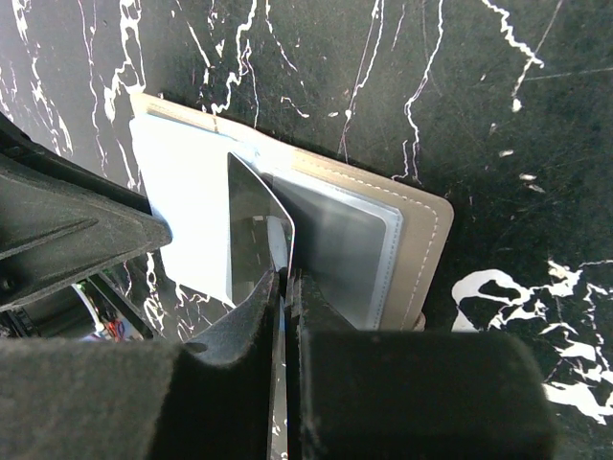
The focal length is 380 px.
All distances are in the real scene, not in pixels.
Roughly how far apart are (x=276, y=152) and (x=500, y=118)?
0.246 feet

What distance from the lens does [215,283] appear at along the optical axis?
195 mm

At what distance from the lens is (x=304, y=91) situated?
125 mm

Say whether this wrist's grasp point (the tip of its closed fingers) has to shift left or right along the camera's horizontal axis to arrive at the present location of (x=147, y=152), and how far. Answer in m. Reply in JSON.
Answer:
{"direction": "left", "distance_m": 0.067}

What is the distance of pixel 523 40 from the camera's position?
8.3 centimetres

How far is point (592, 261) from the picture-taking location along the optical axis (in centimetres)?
9.1

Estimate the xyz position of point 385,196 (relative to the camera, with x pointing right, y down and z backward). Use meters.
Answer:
(0.024, -0.011, -0.117)

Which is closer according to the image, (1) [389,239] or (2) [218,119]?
(1) [389,239]

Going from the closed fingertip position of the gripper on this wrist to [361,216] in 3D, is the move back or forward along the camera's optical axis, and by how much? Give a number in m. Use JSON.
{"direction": "back", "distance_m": 0.025}

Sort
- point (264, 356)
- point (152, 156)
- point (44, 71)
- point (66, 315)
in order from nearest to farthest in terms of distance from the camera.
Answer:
point (264, 356)
point (152, 156)
point (44, 71)
point (66, 315)

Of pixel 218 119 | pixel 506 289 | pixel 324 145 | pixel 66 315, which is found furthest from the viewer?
pixel 66 315

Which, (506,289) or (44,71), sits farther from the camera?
(44,71)

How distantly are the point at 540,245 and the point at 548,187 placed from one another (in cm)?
1.6

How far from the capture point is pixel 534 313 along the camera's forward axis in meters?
0.105

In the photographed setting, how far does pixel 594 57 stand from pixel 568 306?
60 millimetres

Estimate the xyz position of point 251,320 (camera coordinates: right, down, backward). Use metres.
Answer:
(-0.013, 0.021, -0.090)

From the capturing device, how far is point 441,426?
0.029m

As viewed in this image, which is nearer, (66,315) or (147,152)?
(147,152)

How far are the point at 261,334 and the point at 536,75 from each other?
0.084 metres

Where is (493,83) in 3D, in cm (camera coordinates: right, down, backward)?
(4.5, -3.6, -9.0)

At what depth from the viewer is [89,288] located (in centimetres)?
36.9

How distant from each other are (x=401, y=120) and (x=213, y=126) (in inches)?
3.27

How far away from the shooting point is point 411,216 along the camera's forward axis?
0.375 feet

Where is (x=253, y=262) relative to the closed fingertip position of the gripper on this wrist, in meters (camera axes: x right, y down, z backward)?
(-0.016, -0.004, -0.018)

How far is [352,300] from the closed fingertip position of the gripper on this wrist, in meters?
0.028

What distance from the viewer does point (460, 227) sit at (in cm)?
10.9

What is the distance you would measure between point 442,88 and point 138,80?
15.3 centimetres
